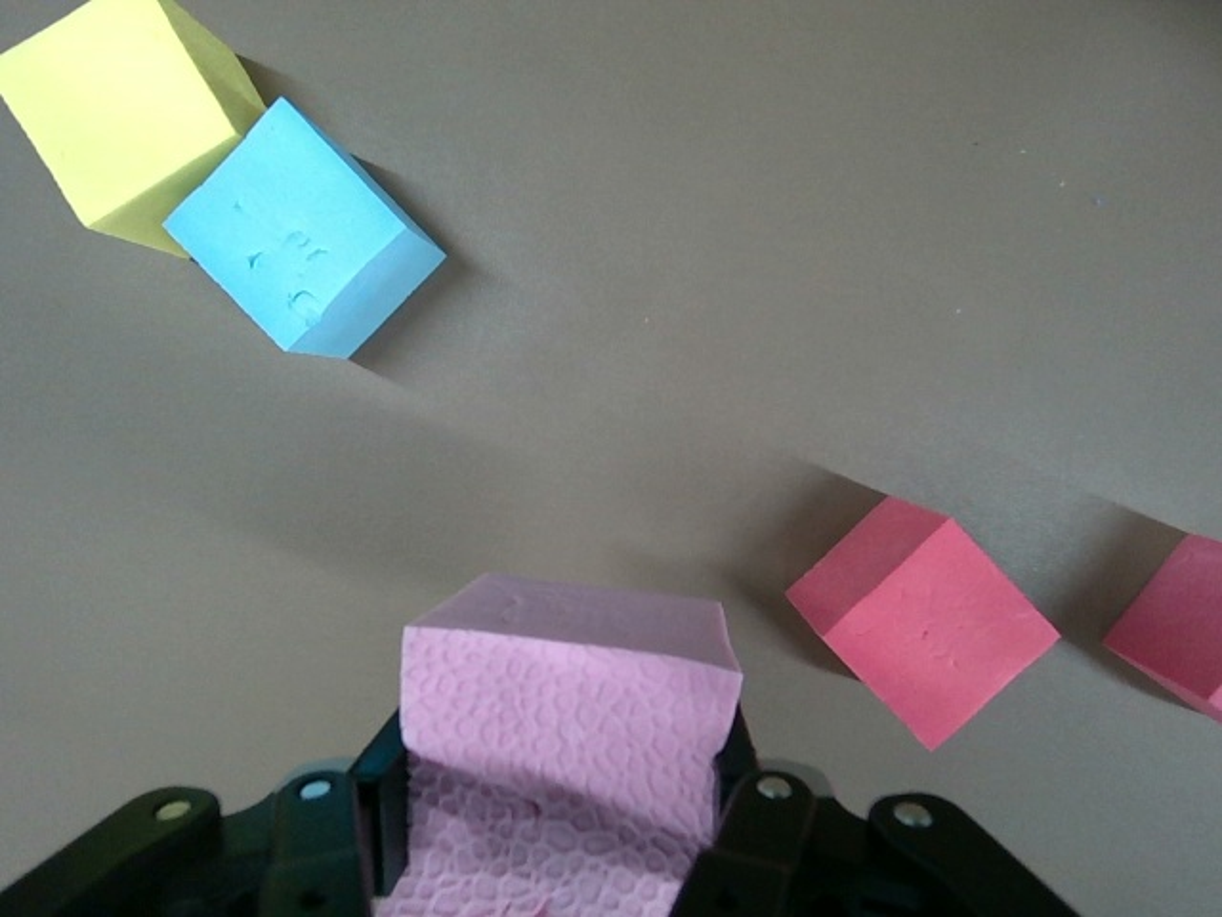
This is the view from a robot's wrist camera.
1. If the image's left-right axis were reversed, which side of the light blue block seen at (291, 224) would the pink block seen at (909, 602) be on: left or right? Return JSON.
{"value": "left"}
2. If you tore the picture into two strips with a vertical tear separating the pink block seen at (909, 602) from the light blue block seen at (291, 224), which strip would the pink block seen at (909, 602) be on, the right or left strip? Return JSON.
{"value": "right"}
3. Of the two sideways gaps around the yellow cube seen at (128, 96), is the gap to the left border the smaller one? Return JSON.
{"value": "yes"}
